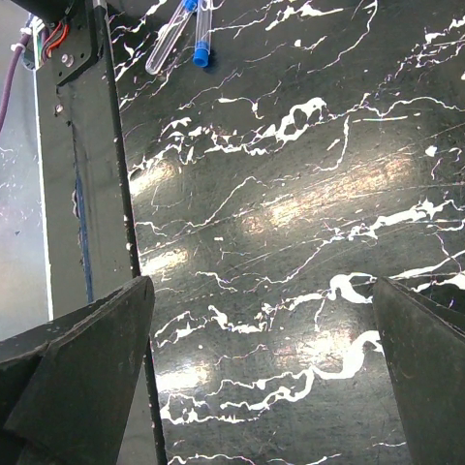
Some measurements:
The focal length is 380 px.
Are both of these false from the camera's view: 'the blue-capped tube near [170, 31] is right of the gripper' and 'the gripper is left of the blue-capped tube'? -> yes
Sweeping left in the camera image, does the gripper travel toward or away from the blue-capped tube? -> toward
